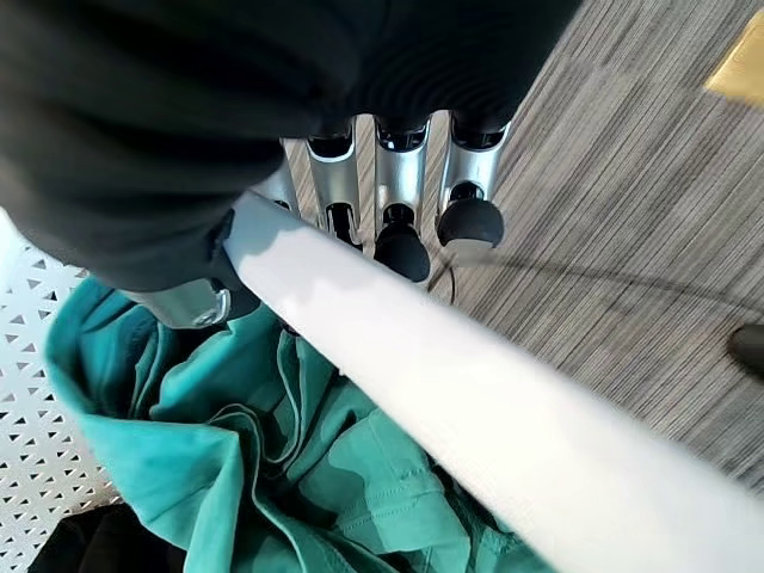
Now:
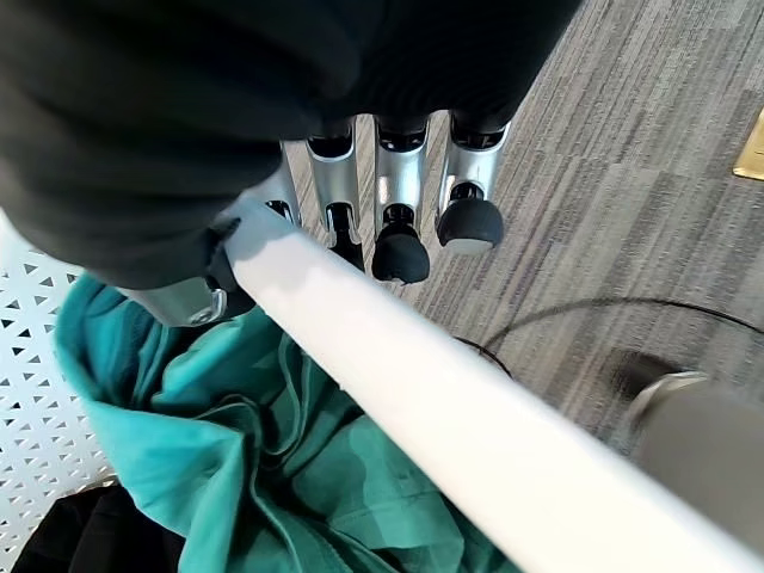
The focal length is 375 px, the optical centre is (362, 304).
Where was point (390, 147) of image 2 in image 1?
on the gripper
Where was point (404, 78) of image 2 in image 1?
on the gripper
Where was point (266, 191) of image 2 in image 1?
on the gripper
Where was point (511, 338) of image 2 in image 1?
hidden
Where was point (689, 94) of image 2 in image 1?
out of view
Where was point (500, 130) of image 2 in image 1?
on the gripper
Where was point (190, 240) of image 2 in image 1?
on the gripper
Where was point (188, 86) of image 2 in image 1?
on the gripper
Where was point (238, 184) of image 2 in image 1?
on the gripper
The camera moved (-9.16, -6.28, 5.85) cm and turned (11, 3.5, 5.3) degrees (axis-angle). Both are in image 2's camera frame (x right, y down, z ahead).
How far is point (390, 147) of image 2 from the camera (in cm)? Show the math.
In image 1: it moves with the camera, so can't triangulate
Depth by eye ≈ 12.8 cm
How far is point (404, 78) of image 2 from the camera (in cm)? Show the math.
In image 1: it moves with the camera, so can't triangulate
Depth by eye ≈ 6.4 cm
